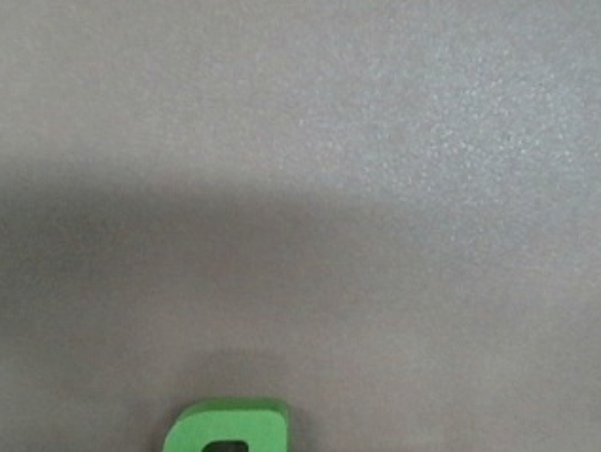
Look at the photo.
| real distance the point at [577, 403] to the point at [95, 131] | 12 cm |
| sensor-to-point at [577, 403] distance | 15 cm |
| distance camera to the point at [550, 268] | 15 cm |
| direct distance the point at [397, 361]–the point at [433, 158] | 4 cm |
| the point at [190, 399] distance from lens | 15 cm |
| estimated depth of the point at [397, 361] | 15 cm |
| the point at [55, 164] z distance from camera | 15 cm |
